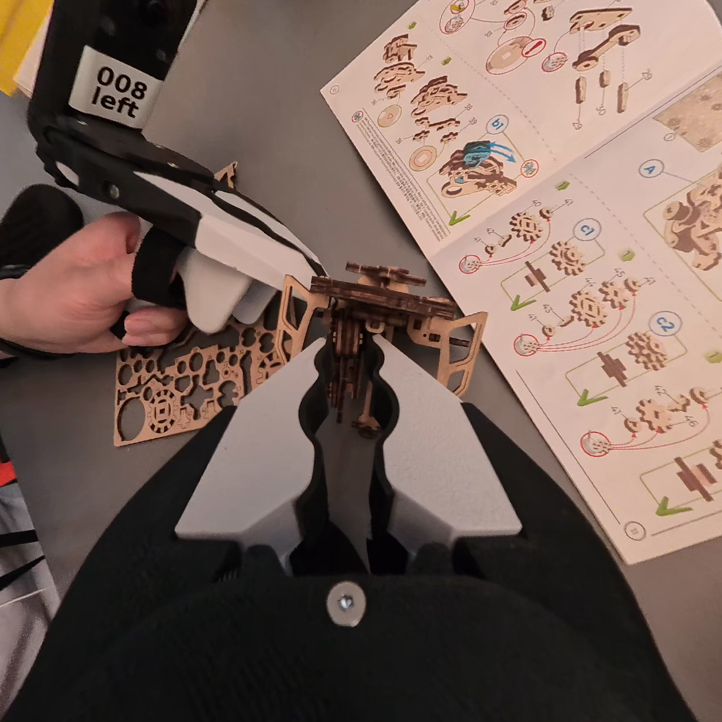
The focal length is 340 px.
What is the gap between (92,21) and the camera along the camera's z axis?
14.4 cm

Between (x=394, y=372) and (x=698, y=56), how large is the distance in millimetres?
187

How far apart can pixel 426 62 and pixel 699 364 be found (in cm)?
20.6

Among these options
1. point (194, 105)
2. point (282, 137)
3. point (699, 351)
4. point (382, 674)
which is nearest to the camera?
point (382, 674)

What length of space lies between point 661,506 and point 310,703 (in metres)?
0.145

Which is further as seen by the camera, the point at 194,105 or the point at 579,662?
the point at 194,105

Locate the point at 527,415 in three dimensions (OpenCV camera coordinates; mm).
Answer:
(72, 24, 150)

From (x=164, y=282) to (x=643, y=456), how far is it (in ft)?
0.704

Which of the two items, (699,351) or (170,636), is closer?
(170,636)

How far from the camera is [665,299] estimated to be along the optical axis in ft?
0.452

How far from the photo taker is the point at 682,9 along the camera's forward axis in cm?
14.7

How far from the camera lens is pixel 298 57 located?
0.806 feet

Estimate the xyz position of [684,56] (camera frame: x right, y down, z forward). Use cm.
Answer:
(13.4, -12.7, 14.9)

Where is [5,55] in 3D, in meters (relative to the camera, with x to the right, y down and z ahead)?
(-0.374, -0.320, 0.352)

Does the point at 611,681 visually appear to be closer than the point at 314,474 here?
Yes

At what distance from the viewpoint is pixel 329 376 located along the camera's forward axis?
13.1cm

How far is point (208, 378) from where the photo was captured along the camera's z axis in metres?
0.225

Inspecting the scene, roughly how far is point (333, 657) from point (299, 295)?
12.9 cm

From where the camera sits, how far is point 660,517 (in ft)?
0.416

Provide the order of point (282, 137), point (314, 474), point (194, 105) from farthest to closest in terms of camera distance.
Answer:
point (194, 105) > point (282, 137) > point (314, 474)

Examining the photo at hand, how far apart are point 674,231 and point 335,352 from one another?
5.64 inches

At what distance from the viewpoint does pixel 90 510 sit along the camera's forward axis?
24.4 centimetres

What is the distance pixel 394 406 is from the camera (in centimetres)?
9.5
